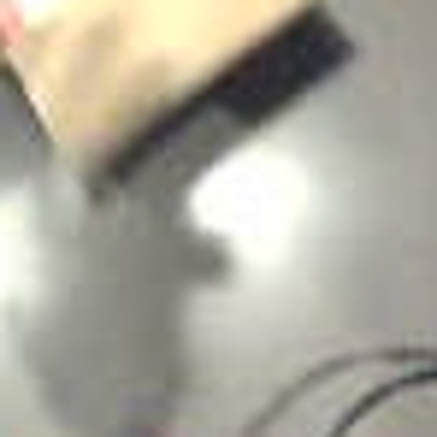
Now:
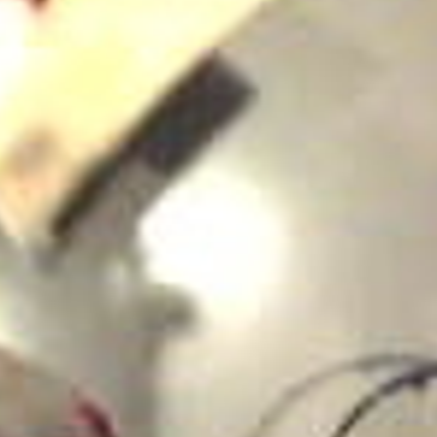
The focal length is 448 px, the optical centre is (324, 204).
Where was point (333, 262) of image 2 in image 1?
[404, 246]
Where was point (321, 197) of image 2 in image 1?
[404, 175]
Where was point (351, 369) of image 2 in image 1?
[393, 358]
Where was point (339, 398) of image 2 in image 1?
[383, 391]
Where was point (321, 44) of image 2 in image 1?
[427, 11]
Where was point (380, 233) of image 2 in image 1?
out of view
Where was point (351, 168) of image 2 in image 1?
out of view
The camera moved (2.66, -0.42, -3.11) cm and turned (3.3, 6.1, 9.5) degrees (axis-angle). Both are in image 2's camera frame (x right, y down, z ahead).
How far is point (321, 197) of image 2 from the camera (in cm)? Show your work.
Same point in image 1: (404, 175)
Lens distortion: small
With the camera's turn undone = (404, 175) rotated by (-3.3, -6.1, -9.5) degrees = (352, 192)
Shift in x = 352 - 321 = 31 px
Pixels from centre = 352 - 324 = 28 px
Depth = (focal length * move right - pixels from centre * move ahead) / shift = (448 * 2.66 - 28 * (-3.11)) / 31 = (1191.68 - (-87.08)) / 31 = 1278.76 / 31 = 41.3 cm
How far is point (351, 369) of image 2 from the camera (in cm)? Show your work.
Same point in image 1: (393, 358)
Lens distortion: too large to triangulate
Estimated depth: about 40.2 cm
